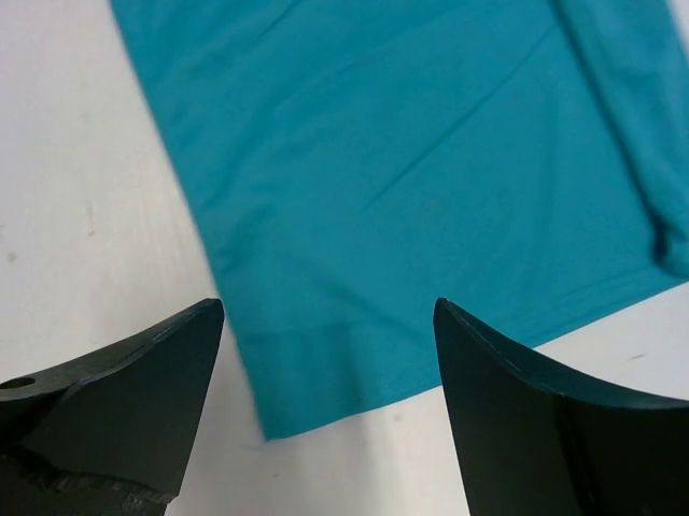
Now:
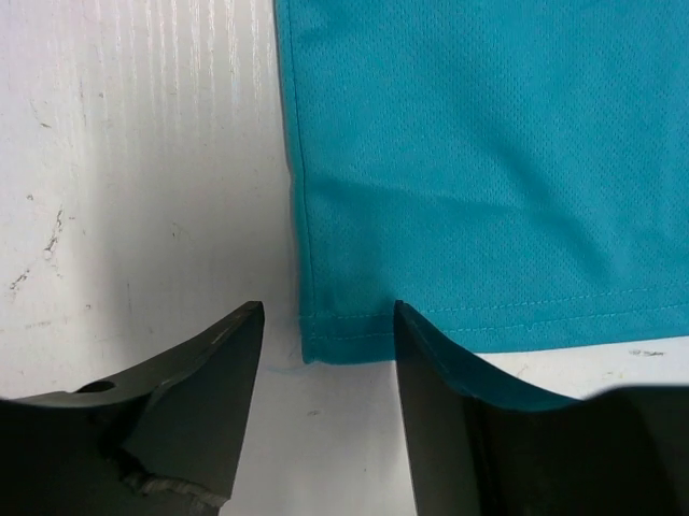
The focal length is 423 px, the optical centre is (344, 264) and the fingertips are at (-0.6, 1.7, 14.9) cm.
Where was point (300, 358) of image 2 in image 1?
[261, 440]
